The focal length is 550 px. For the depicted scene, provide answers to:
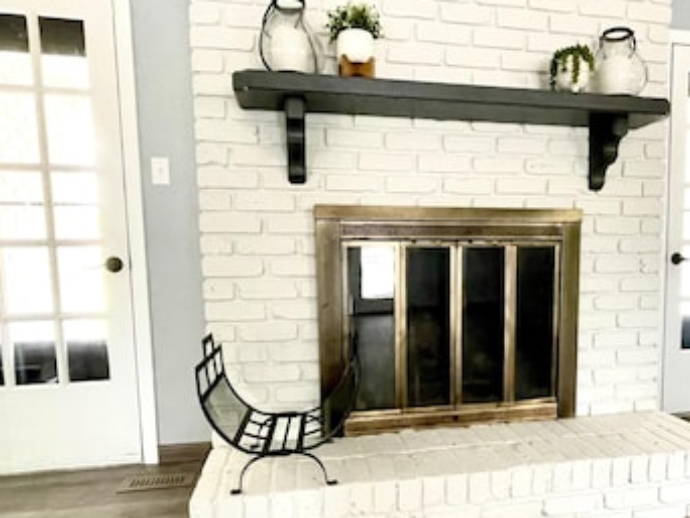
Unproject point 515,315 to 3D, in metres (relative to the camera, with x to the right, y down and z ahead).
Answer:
(0.68, 0.22, 2.08)

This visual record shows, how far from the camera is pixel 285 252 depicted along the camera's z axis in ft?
6.67

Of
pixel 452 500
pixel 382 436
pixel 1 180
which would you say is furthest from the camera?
pixel 1 180

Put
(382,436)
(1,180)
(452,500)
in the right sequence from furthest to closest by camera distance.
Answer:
(1,180)
(382,436)
(452,500)

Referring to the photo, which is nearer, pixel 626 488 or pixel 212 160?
pixel 626 488

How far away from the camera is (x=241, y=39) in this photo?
78.9 inches

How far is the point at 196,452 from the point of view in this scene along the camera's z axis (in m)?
2.54

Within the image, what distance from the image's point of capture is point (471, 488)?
64.3 inches

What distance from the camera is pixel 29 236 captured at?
252 cm

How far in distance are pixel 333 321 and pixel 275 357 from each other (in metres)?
0.25

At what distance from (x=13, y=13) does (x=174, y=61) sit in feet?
1.98

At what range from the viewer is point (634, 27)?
6.93 feet

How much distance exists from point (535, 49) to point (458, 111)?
41 centimetres

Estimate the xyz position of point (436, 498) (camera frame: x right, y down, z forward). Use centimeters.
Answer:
(29, 75, 162)

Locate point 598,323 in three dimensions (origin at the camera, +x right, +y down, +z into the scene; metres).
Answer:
(1.04, 0.26, 2.11)

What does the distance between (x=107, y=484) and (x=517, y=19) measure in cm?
242

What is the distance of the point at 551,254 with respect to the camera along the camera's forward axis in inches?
82.7

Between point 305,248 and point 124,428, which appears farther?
point 124,428

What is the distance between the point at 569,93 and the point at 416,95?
539mm

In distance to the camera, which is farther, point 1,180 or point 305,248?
point 1,180

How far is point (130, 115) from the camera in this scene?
2512 mm

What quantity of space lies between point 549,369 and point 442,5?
1434 millimetres

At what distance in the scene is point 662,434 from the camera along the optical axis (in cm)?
184
